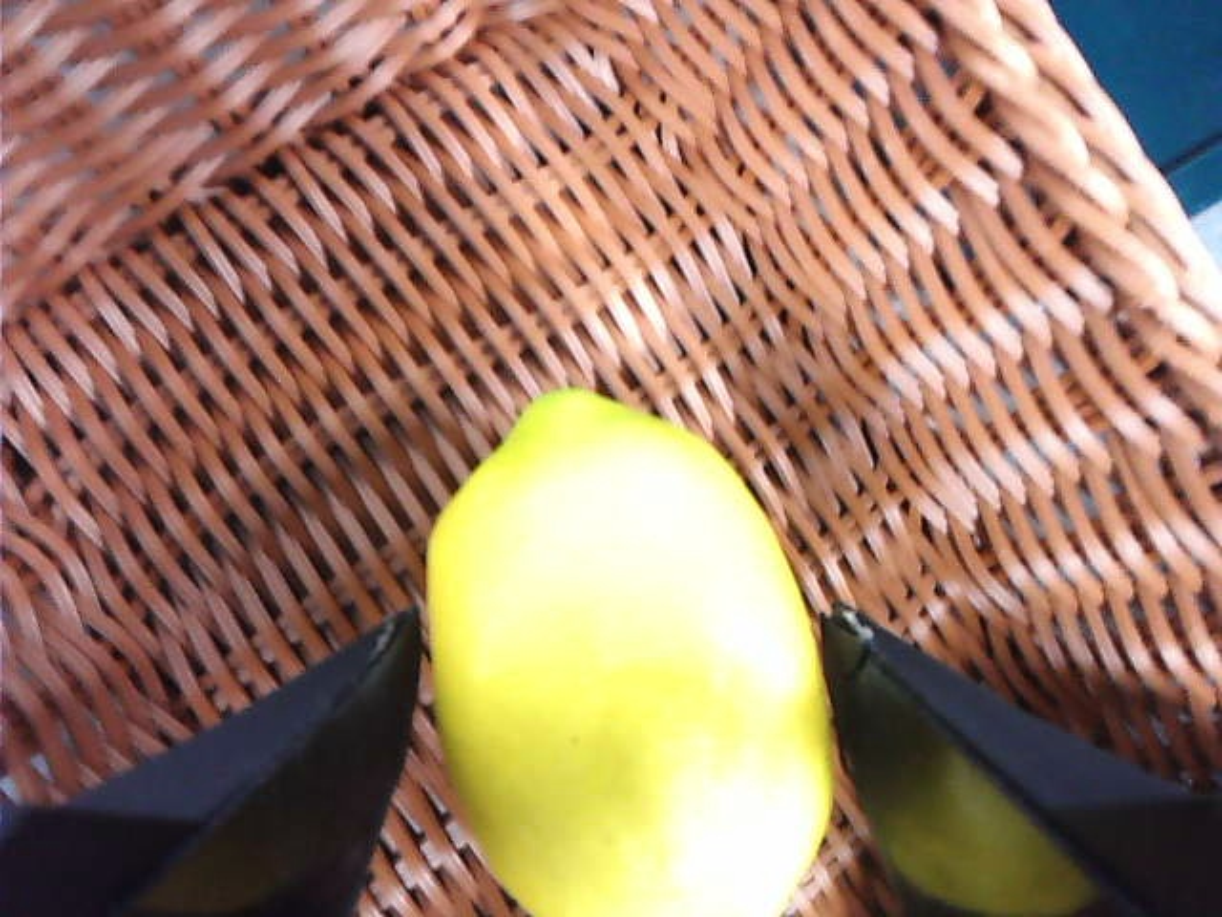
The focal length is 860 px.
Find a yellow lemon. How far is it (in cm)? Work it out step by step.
Position in the image: (623, 747)
Edge pixels: (432, 674), (816, 639)
Span in the image = √((816 - 432)² + (674 - 639)²) = 386 px
Actual span ≈ 5.3 cm
Depth = focal length × actual span / span in the image = 860 × 5.3 / 386 = 11.8 cm
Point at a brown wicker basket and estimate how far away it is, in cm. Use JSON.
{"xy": [860, 287], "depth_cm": 15.2}
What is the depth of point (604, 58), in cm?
16.9
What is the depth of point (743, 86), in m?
0.152
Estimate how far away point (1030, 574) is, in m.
0.153
